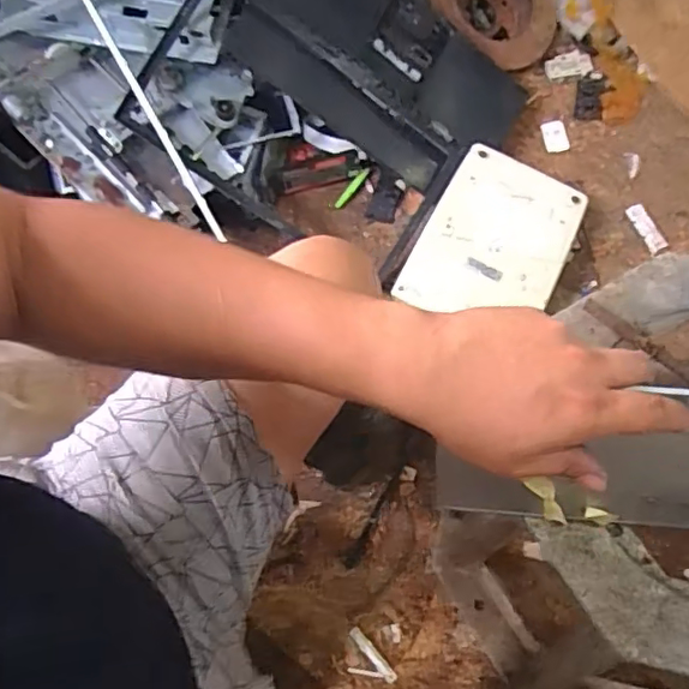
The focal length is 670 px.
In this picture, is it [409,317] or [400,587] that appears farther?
[400,587]

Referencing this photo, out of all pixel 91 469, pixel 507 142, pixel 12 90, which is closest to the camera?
pixel 91 469

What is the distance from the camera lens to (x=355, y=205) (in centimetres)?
115.0

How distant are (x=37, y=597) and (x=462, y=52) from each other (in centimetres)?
104.0

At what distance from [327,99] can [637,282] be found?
0.63 meters

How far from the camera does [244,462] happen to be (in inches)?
19.34

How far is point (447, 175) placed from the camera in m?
1.08

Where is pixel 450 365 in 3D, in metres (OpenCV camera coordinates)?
(0.051, 0.011, 0.307)

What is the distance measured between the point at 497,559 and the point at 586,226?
566 millimetres

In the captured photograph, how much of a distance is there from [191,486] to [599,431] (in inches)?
11.32

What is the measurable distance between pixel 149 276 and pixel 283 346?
0.07 metres

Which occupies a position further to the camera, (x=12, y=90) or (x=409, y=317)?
(x=12, y=90)

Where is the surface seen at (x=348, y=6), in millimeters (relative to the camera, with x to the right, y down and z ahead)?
(14, -517, 1078)

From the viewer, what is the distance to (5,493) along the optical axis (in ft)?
1.08

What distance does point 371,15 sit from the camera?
1.08 m

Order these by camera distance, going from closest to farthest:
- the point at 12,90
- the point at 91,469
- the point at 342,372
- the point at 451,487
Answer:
1. the point at 342,372
2. the point at 91,469
3. the point at 451,487
4. the point at 12,90

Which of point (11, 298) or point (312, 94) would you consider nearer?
point (11, 298)

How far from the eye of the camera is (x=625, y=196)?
110.4 centimetres

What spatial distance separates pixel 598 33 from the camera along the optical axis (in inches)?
47.34

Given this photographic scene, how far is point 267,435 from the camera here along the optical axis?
498 millimetres

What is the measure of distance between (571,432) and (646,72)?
1.11 meters

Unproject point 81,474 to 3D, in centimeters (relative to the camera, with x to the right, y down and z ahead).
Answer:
(-17.8, 9.2, 48.1)

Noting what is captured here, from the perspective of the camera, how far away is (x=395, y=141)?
109.4 cm
